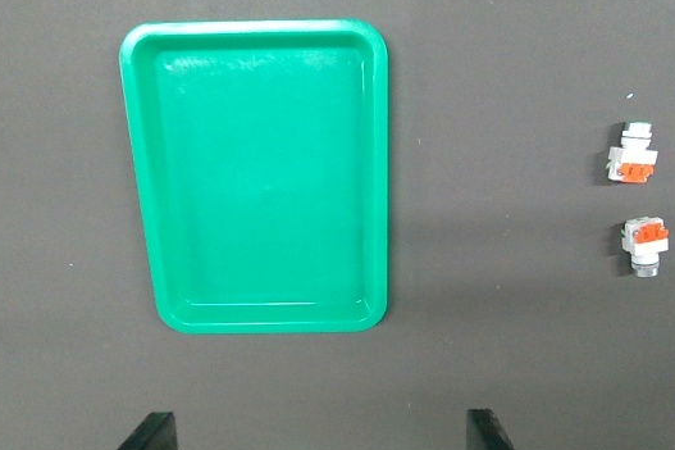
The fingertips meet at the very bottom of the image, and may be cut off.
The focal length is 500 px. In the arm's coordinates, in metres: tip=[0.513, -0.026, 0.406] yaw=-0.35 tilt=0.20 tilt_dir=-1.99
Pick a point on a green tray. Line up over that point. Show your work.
Green tray: pixel (258, 118)
Where the gripper would land: (349, 208)
Gap right in the image ≈ -0.096 m
Gap up in the image ≈ 0.099 m
Image right, in the arm's axes = (cos(yaw), sin(yaw)) = (cos(-0.35), sin(-0.35)) = (0.939, -0.343)
Image up, in the arm's axes = (-sin(yaw), cos(yaw)) = (0.343, 0.939)
Move = gap right × image right + gap up × image up = -0.096 × (0.939, -0.343) + 0.099 × (0.343, 0.939) = (-0.056, 0.126) m
New position = tip + move = (0.513, -0.026) + (-0.056, 0.126) = (0.457, 0.100) m
Length of the move = √((-0.056)² + 0.126²) = 0.138 m
Lined up before moving (within 0.02 m)? 0.138 ≥ 0.02, so no
